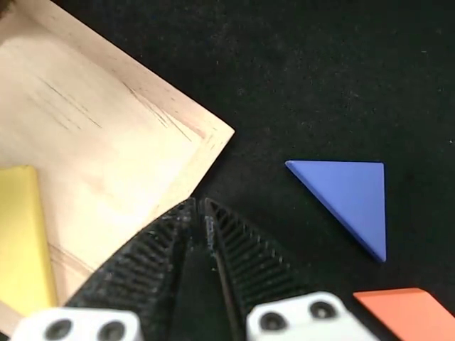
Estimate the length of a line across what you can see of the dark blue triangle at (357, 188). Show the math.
Real size: about 3.5 cm
Edge pixels: (332, 214), (383, 164)
Apparent size = sqrt((383 - 332)^2 + (214 - 164)^2) = 71 px
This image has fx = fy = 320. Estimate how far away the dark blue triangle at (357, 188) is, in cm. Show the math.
Distance from the camera = focal length * real size / apparent size = 320 * 3.5 / 71 = 15.8 cm
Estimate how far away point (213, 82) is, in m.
0.158
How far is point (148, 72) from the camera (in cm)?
14.9
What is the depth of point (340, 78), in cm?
16.8
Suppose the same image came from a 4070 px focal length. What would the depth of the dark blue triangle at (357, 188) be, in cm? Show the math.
Distance from the camera = focal length * real size / apparent size = 4070 * 3.5 / 71 = 200.6 cm
